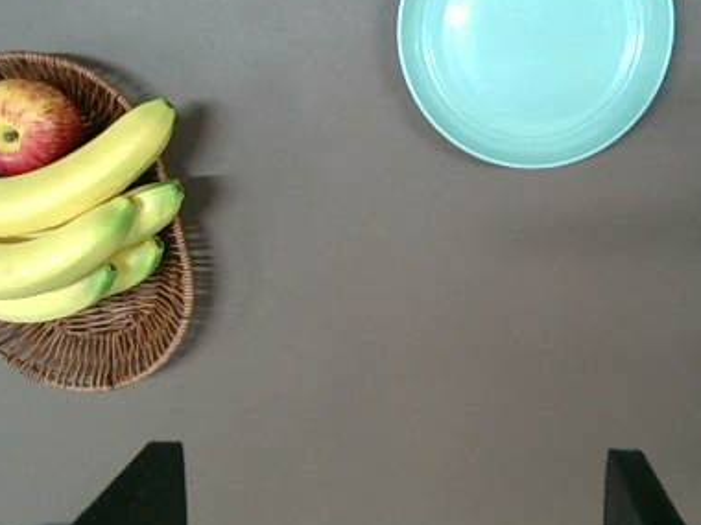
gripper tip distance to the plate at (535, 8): 0.434 m
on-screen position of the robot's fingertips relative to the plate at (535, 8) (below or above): below
